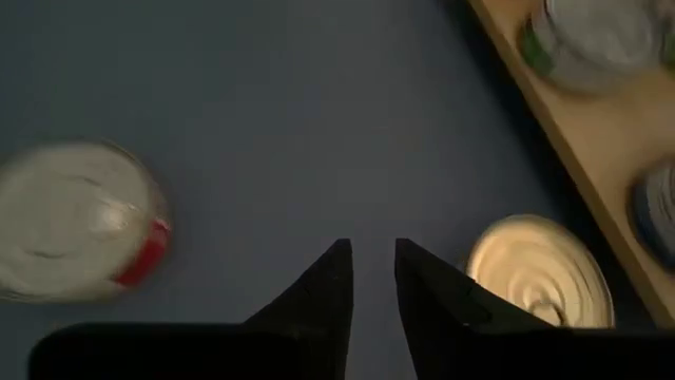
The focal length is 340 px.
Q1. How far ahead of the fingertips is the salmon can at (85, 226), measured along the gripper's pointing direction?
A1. around 59 millimetres

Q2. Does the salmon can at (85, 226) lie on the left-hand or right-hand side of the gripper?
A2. left

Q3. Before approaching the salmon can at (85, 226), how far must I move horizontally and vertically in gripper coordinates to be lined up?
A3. 140 millimetres left and 21 millimetres down

